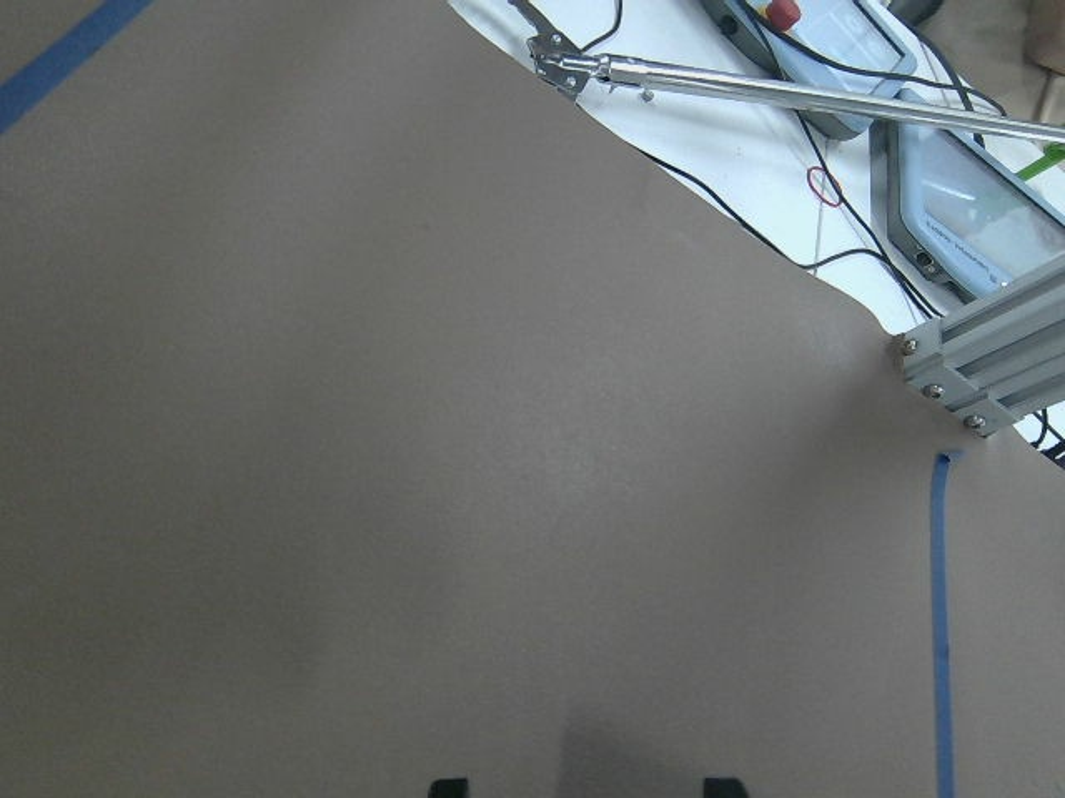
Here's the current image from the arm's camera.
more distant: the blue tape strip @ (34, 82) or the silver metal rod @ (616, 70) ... the silver metal rod
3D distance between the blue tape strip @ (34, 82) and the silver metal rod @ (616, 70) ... 384 mm
